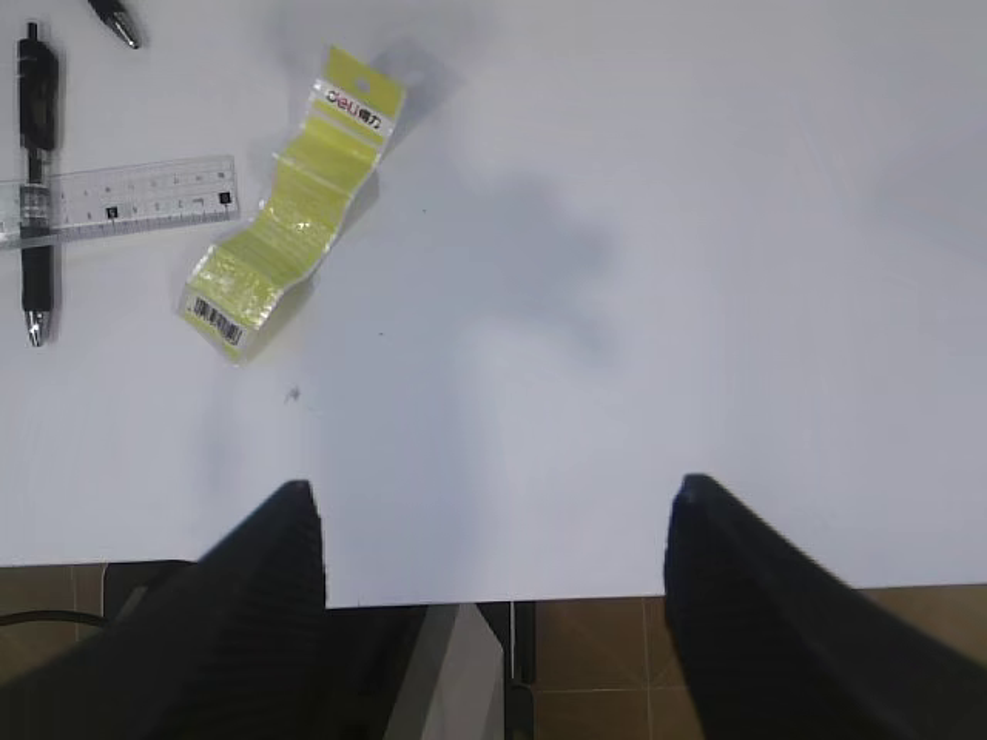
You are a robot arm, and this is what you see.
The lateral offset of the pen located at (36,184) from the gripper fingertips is 200 millimeters to the left.
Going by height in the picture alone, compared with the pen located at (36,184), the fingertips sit lower.
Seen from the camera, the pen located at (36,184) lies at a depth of 345 millimeters.
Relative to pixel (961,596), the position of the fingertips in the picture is higher.
